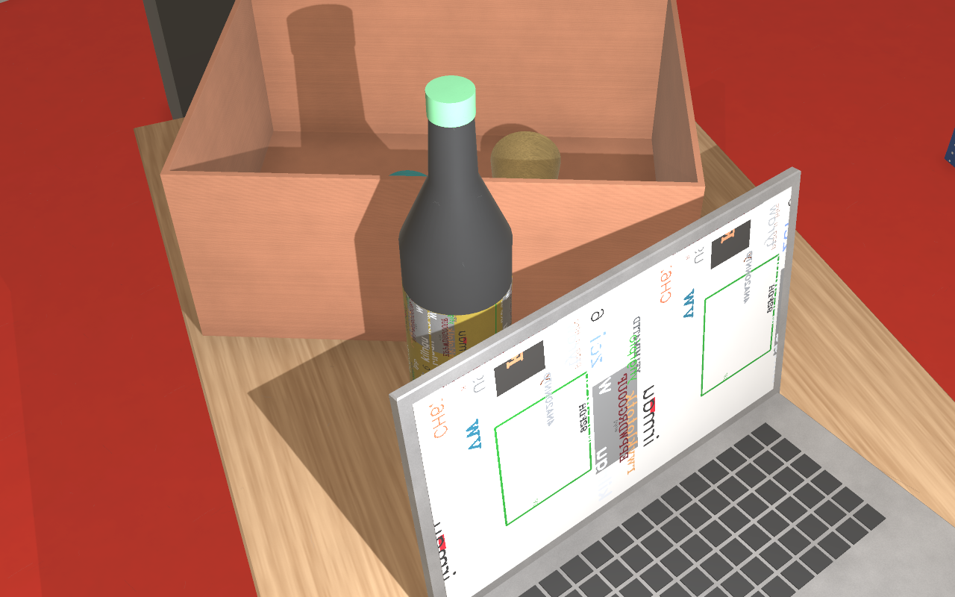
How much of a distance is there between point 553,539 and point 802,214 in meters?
1.842

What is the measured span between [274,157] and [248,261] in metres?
0.265

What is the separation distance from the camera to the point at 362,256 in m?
0.857

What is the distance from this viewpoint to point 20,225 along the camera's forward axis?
2.443 meters

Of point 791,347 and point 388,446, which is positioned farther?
point 791,347

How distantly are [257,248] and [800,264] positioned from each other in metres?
0.479

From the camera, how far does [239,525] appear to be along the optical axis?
2.594 ft

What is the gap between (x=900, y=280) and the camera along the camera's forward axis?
7.465ft

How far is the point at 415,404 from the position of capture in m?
0.604

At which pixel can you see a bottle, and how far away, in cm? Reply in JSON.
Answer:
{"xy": [453, 240], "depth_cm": 69.6}

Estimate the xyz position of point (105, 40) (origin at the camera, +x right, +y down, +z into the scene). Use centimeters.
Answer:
(-102.3, -70.9, 301.8)

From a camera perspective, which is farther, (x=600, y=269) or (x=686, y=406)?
(x=600, y=269)

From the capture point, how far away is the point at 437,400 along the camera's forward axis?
614 mm

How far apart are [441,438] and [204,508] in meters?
1.359

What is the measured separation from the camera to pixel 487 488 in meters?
0.680

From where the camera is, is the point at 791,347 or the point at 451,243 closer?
the point at 451,243

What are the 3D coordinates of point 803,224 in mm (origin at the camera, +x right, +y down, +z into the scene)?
(715, -161, 2408)

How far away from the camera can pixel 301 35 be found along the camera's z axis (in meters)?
1.061
